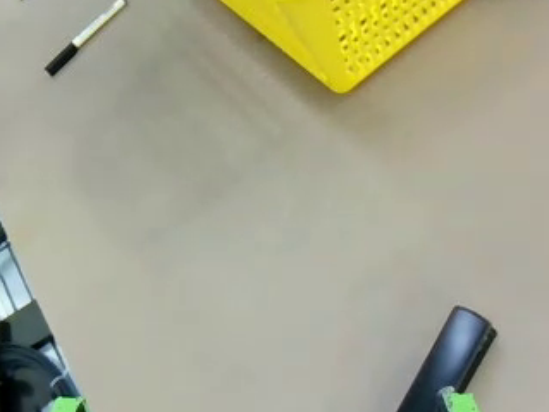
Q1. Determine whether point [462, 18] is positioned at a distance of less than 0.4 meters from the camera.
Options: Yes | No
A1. No

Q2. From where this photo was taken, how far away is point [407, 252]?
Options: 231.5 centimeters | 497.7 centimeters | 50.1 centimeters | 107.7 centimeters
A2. 50.1 centimeters

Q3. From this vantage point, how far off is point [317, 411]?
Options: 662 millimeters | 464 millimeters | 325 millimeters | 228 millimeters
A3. 464 millimeters

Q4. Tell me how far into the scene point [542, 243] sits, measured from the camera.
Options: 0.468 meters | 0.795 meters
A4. 0.468 meters

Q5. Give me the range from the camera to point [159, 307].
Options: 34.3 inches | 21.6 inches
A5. 21.6 inches

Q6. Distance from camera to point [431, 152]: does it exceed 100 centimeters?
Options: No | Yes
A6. No

